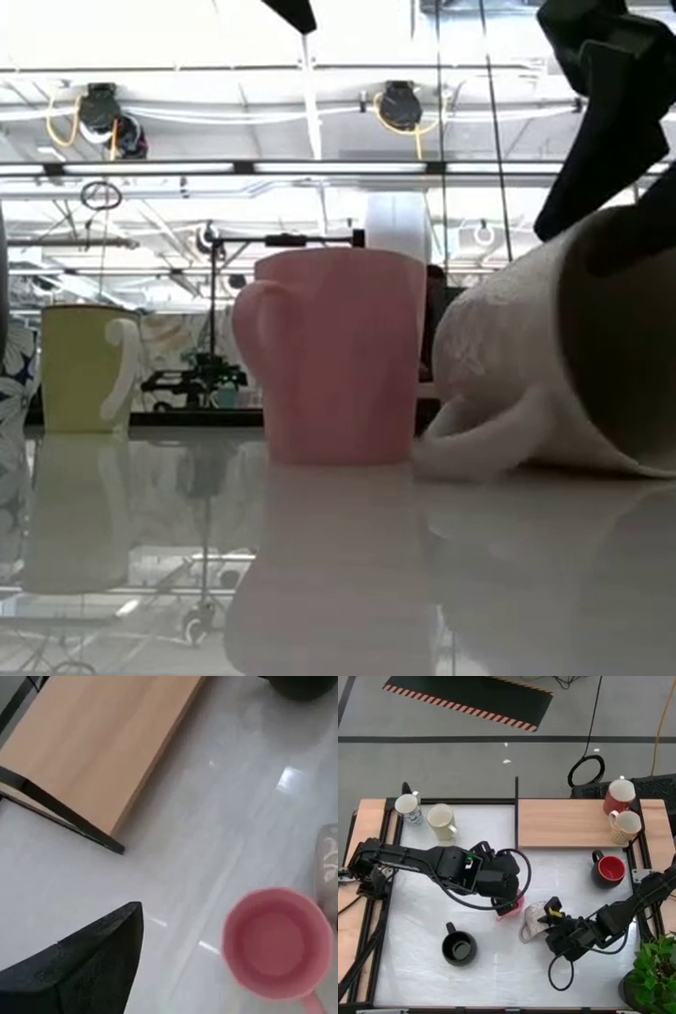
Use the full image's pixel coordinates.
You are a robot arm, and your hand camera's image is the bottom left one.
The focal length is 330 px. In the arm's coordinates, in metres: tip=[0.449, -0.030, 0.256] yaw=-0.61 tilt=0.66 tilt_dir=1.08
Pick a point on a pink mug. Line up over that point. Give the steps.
Pink mug: at (276, 943)
Going straight down, the gripper lands at: (244, 948)
Error right in the image: about 0.030 m
Error up in the image: about 0.004 m
Image right, in the arm's axes = (cos(yaw), sin(yaw)) = (cos(-0.61), sin(-0.61)) = (0.820, -0.573)
Image up, in the arm's axes = (-sin(yaw), cos(yaw)) = (0.573, 0.820)
Move = error right * image right + error up * image up = 0.030 * (0.820, -0.573) + 0.004 * (0.573, 0.820) = (0.027, -0.014) m
Goal = tip + move = (0.449, -0.030) + (0.027, -0.014) = (0.476, -0.044) m
Distance to move = sqrt(0.027^2 + (-0.014)^2) = 0.030 m
Lined up to begin with (within 0.02 m)? 0.030 >= 0.02, so no
